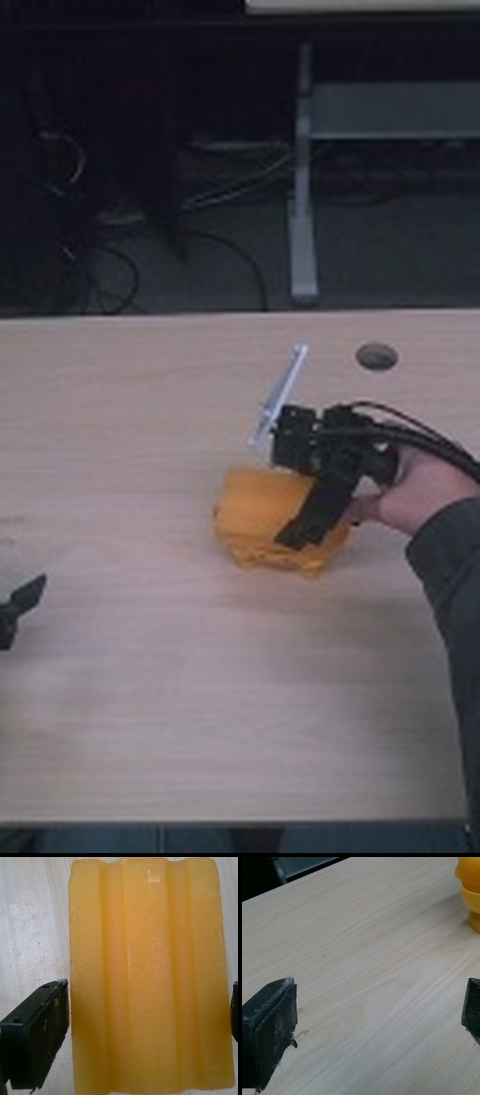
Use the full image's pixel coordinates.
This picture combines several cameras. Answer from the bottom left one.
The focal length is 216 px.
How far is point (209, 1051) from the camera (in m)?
0.079
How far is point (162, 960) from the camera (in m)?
0.080
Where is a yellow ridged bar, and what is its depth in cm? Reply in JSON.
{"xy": [151, 956], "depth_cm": 8.0}
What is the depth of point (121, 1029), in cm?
8.0
